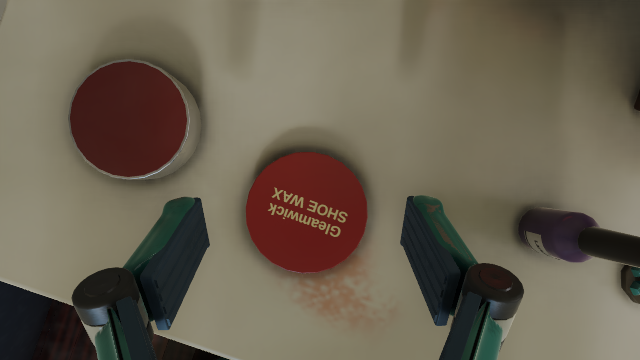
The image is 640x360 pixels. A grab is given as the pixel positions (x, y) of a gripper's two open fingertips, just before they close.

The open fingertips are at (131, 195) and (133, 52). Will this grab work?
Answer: Yes

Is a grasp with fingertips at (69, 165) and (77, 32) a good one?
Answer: No

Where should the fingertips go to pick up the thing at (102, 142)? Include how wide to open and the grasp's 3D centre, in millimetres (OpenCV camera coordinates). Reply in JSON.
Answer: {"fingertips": [[121, 196], [165, 52]], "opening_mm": 87, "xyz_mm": [-102, -32, 190]}

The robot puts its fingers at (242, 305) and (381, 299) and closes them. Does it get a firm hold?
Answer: No

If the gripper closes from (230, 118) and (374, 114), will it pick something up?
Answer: No

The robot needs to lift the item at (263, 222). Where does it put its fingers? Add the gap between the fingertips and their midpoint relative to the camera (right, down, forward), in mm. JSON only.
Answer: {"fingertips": [[231, 201], [381, 221]], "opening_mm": 90, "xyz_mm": [-8, 19, 194]}

